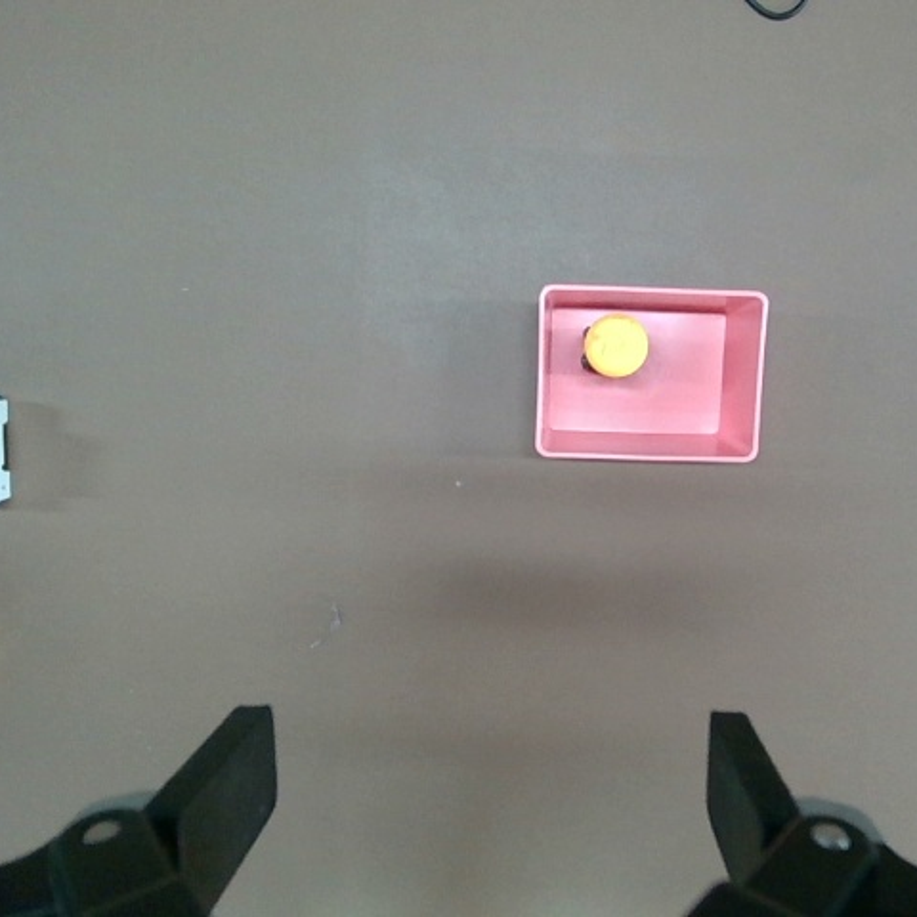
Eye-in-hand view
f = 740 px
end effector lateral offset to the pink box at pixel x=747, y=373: right: 14.7 cm
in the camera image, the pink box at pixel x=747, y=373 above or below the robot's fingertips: above
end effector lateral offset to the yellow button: right: 5.6 cm
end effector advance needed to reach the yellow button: 30.2 cm
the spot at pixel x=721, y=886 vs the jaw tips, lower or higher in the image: lower
